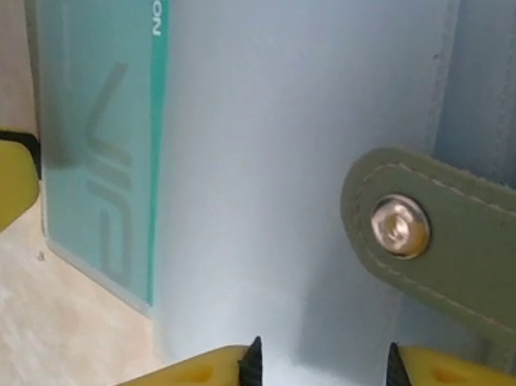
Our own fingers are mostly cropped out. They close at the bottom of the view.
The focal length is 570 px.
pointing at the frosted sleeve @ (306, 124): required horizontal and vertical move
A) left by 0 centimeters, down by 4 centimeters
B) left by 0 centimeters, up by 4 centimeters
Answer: B)
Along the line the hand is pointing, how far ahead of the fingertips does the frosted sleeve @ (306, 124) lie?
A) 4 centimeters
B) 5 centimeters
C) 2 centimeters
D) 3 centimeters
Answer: C)
